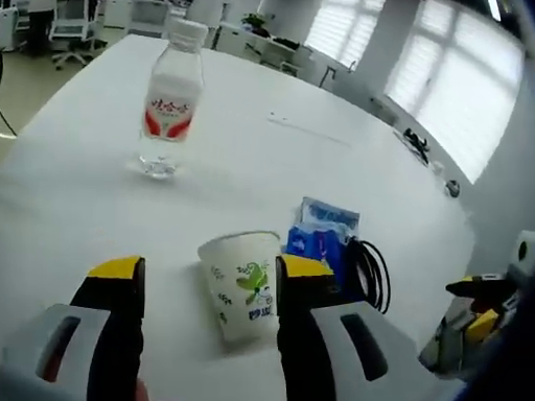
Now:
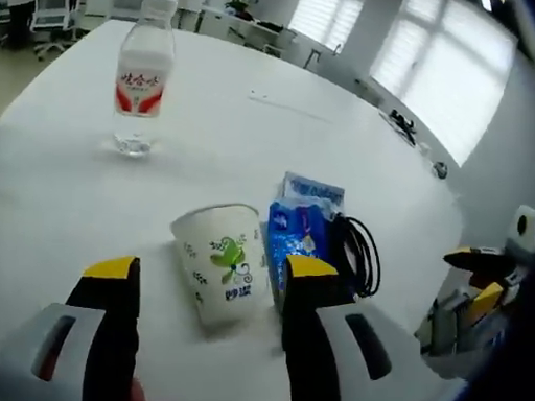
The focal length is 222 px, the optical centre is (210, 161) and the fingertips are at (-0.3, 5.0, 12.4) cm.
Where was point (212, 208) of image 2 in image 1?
[239, 235]
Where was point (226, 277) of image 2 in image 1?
[249, 299]
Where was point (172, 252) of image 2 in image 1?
[198, 273]
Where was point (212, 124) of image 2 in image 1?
[234, 148]
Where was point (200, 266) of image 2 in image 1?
[225, 288]
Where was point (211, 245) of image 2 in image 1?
[238, 270]
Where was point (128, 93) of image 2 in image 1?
[157, 118]
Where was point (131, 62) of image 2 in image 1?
[161, 87]
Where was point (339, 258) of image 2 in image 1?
[351, 281]
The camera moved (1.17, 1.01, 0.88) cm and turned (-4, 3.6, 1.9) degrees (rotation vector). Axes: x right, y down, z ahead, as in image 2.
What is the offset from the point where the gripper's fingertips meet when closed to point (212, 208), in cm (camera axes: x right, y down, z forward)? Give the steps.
Same point in image 1: (239, 235)
Lens distortion: small
With the camera's turn undone = (239, 235) rotated by (4, -3.6, -1.9) degrees = (227, 217)
Shift in x = 227 - 212 = 15 px
Pixels from centre = 227 - 210 = 17 px
Depth = (focal length * move right - pixels from centre * move ahead) / shift = (222 * 1.17 - 17 * 0.88) / 15 = (259.74 - 14.96) / 15 = 244.78 / 15 = 16.3 cm
Right of the camera = (x - centre x) * depth / focal length = (212 - 210) * 16.3 / 222 = 0.1 cm
Down from the camera = (y - centre y) * depth / focal length = (208 - 161) * 16.3 / 222 = 3.5 cm
Offset = (right, down, depth) - fingertips = (0.1, 3.5, 16.3) - (-0.3, 5.0, 12.4) = (0.4, -1.5, 3.9) cm
If I closed now, would that point be between the fingertips? no
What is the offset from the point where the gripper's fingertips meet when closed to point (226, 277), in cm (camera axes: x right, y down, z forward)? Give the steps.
Same point in image 1: (249, 299)
Lens distortion: too large to triangulate
Estimated depth ~ 13.0 cm
Right of the camera ~ 1.0 cm
Down from the camera ~ 7.5 cm
Offset = (right, down, depth) - fingertips = (1.0, 7.5, 13.0) - (-0.3, 5.0, 12.4) = (1.3, 2.5, 0.6) cm
If I closed now, would that point be between the fingertips? no
